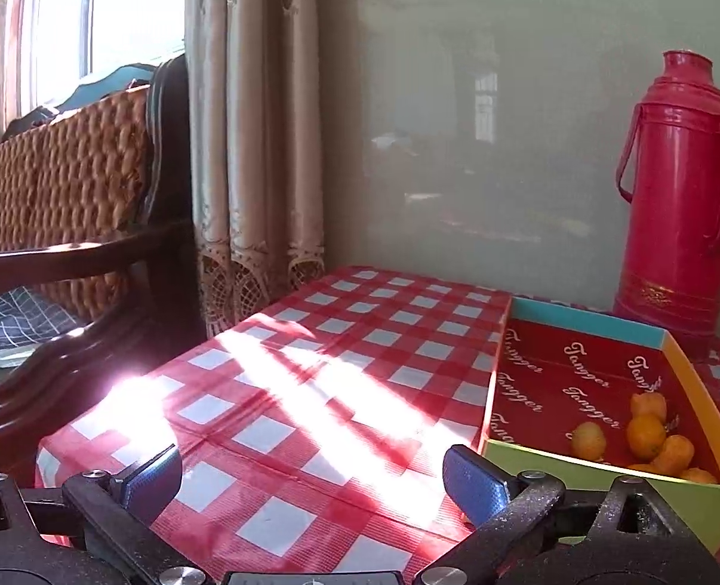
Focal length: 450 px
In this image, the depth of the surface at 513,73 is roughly 56.0 cm.
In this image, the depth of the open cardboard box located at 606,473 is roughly 17.2 cm.
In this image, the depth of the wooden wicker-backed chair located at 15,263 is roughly 43.8 cm.
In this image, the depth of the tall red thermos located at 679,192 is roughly 38.7 cm.
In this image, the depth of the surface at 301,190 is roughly 67.2 cm.
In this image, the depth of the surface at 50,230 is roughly 82.0 cm.
